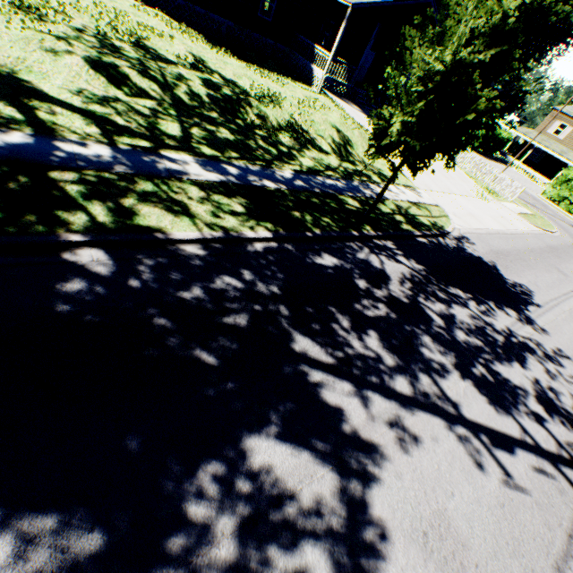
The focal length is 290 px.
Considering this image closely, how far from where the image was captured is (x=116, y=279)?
4.38 meters

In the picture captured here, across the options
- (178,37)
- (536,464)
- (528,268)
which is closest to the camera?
(536,464)

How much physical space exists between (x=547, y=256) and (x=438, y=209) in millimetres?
7584

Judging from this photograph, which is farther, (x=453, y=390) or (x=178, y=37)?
(x=178, y=37)

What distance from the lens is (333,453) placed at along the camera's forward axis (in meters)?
3.83

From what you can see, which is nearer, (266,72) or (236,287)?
(236,287)

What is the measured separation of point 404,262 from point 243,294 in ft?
17.8

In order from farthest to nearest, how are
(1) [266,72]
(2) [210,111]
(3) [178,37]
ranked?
1. (1) [266,72]
2. (3) [178,37]
3. (2) [210,111]

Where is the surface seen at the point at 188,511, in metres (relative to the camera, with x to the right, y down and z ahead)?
(-0.98, 2.26, 2.88)

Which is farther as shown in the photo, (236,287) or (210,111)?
(210,111)

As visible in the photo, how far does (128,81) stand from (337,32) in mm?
19947

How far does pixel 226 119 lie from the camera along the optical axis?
10328 millimetres

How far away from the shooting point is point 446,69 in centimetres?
569

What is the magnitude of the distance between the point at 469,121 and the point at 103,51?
1098cm

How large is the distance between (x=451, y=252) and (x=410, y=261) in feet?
9.59

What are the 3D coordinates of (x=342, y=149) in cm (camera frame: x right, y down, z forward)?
(263, -642, 1347)

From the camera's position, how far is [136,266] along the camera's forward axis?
4688mm

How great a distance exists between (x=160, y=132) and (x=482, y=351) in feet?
33.4

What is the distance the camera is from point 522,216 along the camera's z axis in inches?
781

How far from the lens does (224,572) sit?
105 inches

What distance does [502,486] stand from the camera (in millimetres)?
4477

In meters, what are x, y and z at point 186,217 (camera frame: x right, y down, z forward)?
(-2.04, -1.42, 5.85)

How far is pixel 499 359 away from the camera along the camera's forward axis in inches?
270
